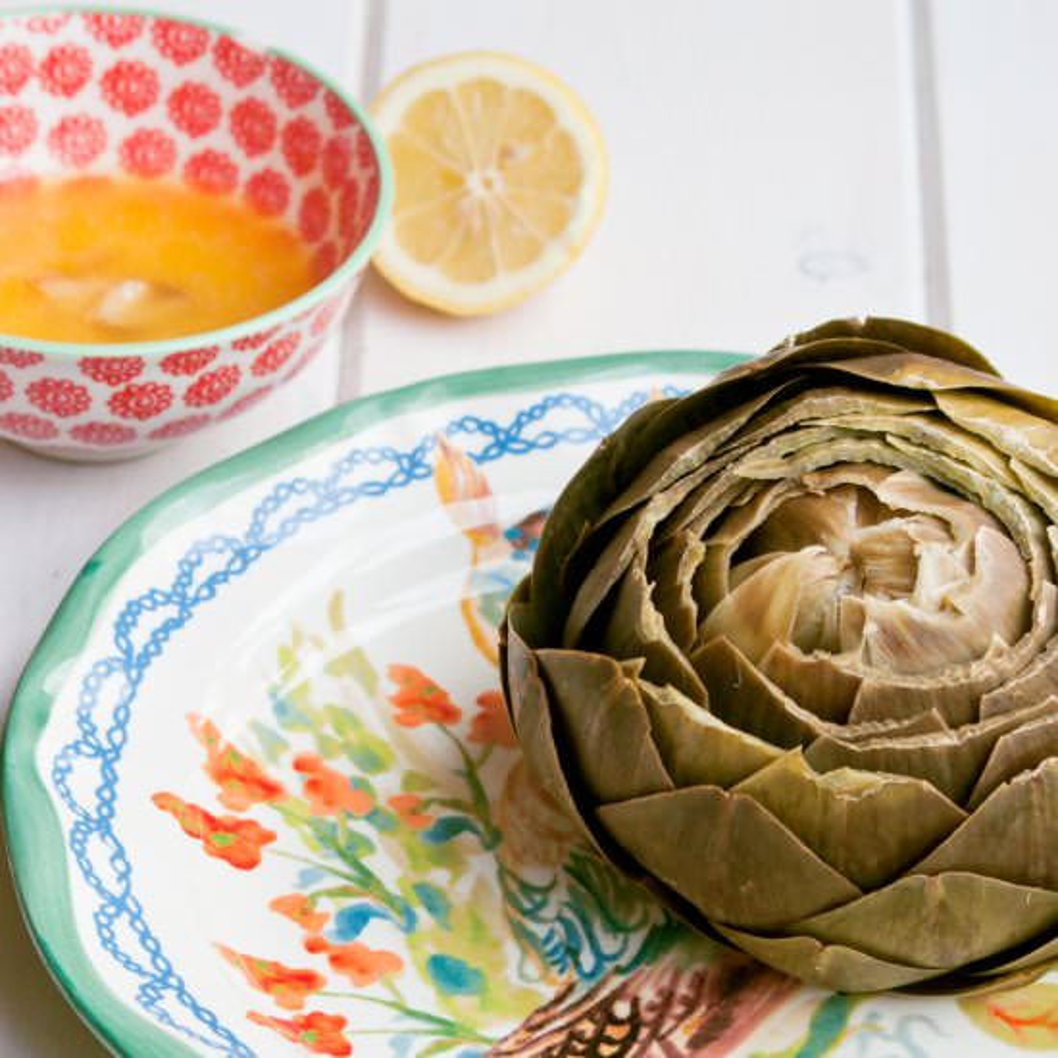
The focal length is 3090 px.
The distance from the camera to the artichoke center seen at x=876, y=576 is twenty-one inches.
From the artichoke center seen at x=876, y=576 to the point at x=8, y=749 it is six inches.
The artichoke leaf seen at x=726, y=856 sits twenty-one inches from the camera.
